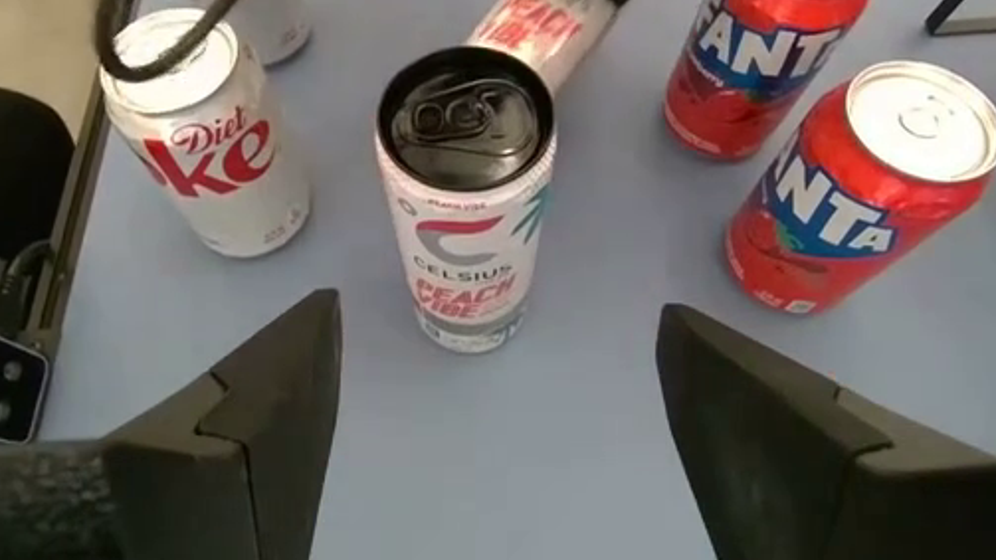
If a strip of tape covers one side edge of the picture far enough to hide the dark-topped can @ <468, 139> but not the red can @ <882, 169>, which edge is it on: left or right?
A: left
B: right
A: left
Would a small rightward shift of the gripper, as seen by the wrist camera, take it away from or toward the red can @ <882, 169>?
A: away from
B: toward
B: toward
